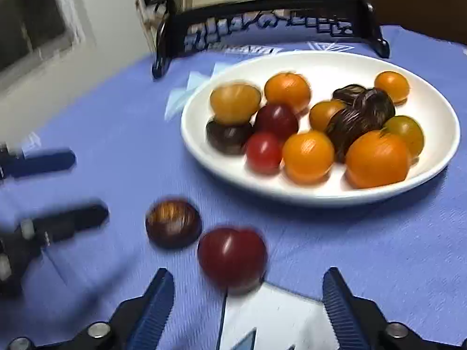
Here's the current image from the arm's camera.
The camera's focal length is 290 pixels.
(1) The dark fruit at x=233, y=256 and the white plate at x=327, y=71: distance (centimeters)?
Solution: ~27 centimetres
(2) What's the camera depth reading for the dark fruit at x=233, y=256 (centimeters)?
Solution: ~15 centimetres
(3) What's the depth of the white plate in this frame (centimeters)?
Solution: ~32 centimetres
